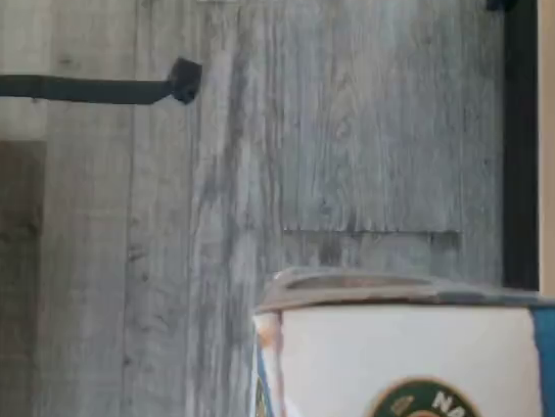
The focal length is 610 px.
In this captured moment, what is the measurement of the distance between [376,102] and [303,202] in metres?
0.09

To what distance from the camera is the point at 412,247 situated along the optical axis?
45.6cm

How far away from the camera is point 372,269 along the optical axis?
0.46 meters

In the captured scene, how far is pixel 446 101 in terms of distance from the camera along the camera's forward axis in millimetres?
467

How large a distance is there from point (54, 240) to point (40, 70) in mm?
134

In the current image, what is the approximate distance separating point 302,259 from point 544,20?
0.23 m

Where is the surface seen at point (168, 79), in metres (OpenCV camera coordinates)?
(-0.085, -0.100, 0.476)

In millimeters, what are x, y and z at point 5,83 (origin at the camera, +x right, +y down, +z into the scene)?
(-212, -98, 481)

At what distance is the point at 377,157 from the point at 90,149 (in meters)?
0.22

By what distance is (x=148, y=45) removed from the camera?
0.48 meters

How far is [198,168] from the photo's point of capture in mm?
468

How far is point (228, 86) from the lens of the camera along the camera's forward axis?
1.554ft

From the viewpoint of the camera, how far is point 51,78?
0.48 meters

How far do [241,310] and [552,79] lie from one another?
0.26 m

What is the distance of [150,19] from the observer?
0.48 m

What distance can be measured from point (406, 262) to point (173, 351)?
0.603 feet

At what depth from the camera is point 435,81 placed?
46.9 centimetres

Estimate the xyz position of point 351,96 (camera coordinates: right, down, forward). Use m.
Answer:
(0.056, -0.085, 0.469)
